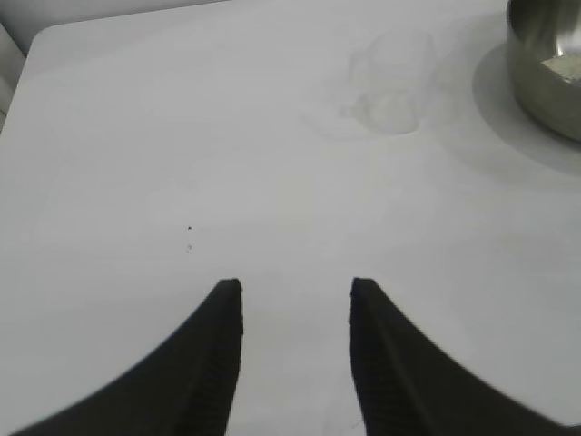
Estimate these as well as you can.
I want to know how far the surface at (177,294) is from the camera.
Roughly 382 mm

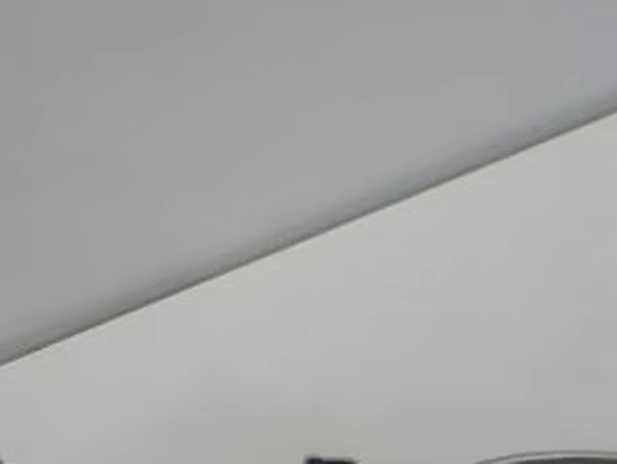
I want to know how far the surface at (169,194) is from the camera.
Roughly 509 mm

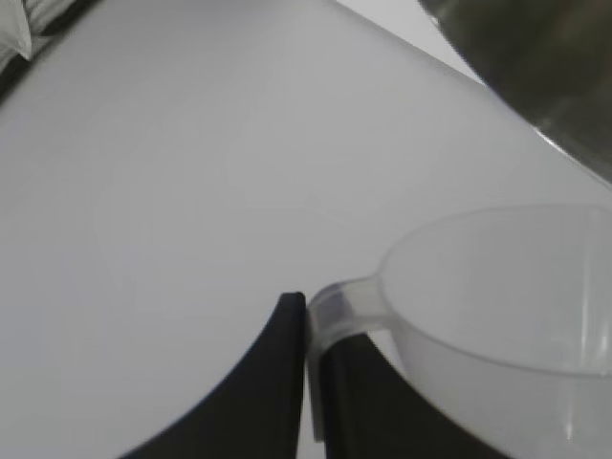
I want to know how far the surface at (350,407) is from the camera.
Roughly 74 mm

